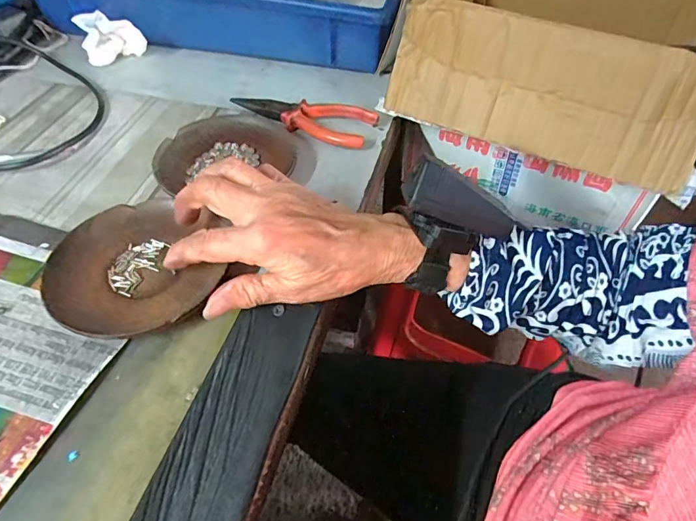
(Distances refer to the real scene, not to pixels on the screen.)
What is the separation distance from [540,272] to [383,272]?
109 mm

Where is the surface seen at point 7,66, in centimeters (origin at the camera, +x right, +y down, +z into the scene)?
(-35.8, -20.7, 49.7)

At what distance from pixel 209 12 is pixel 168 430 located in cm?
44.0

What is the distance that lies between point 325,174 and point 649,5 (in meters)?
0.447

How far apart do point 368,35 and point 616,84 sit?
9.58 inches

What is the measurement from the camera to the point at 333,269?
0.889 ft

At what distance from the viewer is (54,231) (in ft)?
1.167

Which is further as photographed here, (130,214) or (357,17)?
(357,17)

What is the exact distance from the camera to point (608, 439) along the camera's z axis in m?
0.248

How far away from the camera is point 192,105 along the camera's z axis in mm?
461

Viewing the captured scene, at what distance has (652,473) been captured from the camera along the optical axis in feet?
0.642

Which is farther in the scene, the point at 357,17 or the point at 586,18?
the point at 586,18

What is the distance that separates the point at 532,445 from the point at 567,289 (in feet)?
0.427

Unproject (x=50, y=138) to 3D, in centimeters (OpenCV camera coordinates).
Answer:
(-26.9, -11.3, 42.7)

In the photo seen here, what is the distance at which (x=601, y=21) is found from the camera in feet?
1.701

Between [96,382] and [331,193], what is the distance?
0.215 m

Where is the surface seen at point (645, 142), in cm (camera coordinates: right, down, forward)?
(25.0, -9.9, 34.7)

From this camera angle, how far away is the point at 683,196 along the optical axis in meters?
0.350

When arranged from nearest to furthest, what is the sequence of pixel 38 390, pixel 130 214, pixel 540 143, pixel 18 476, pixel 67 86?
pixel 18 476 < pixel 38 390 < pixel 130 214 < pixel 540 143 < pixel 67 86

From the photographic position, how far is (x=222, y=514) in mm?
224

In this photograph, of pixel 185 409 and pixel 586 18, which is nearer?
pixel 185 409

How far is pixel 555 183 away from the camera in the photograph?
45.6cm

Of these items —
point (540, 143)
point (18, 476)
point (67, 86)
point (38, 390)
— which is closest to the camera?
point (18, 476)
